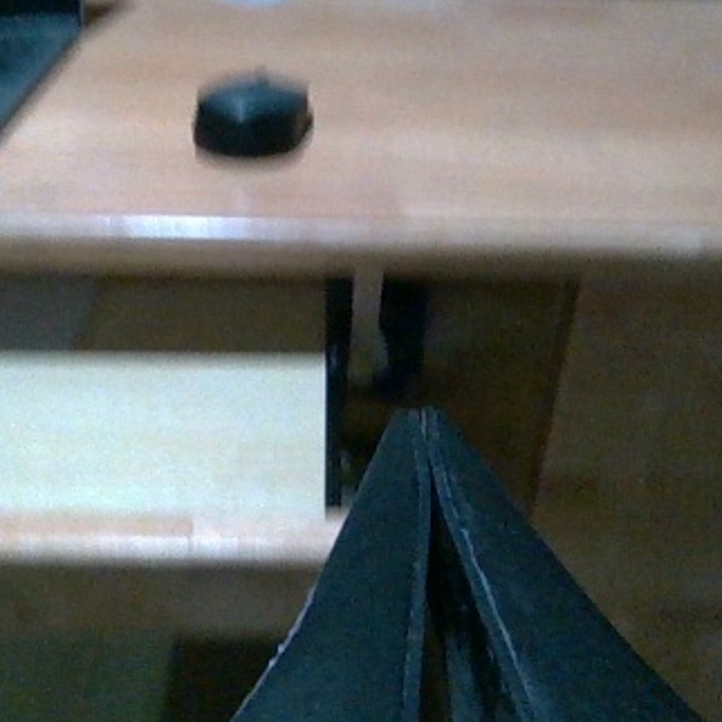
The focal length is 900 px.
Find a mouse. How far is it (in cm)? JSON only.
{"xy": [252, 117], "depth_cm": 46.7}
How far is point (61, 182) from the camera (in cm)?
45.3
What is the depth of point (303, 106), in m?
0.494
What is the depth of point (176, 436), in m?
0.402
